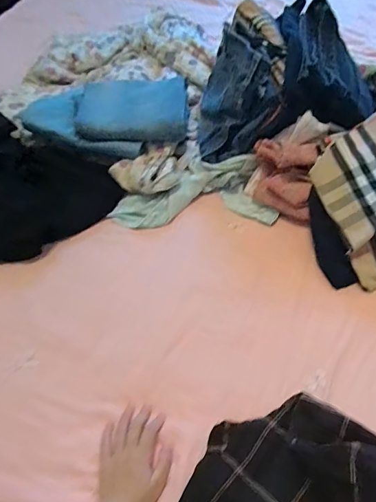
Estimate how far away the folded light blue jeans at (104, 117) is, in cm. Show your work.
Endpoints: (22, 125), (189, 115)
Actual span ~ 36.4 cm
Span in pixels = sqrt((189 - 22)**2 + (125 - 115)**2) = 167 px
Focal length ~ 380 px
Depth = focal length * actual span / span in pixels = 380 * 36.4 / 167 = 82.8 cm
